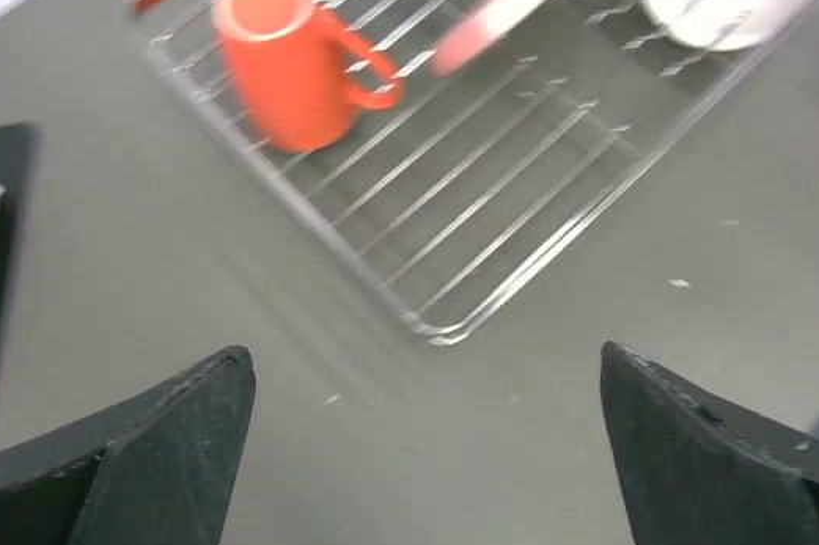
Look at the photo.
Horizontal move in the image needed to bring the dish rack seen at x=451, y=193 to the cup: left.
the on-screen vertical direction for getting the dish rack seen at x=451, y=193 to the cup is up
